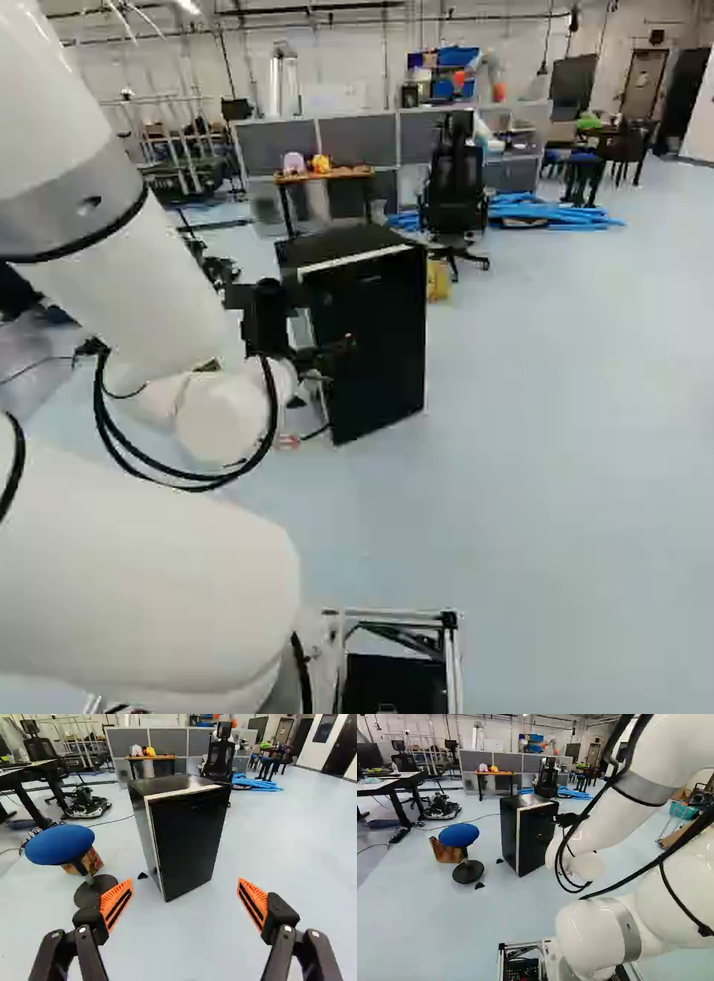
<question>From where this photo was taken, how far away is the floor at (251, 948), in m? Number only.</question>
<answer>0.80</answer>
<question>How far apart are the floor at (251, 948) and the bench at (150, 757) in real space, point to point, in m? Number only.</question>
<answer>3.08</answer>
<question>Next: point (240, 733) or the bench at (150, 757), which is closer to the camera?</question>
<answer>bench at (150, 757)</answer>
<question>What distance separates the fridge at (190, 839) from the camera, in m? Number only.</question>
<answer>0.75</answer>
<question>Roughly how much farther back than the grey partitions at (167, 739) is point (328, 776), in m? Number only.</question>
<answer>2.31</answer>
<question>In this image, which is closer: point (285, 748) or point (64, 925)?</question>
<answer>point (64, 925)</answer>
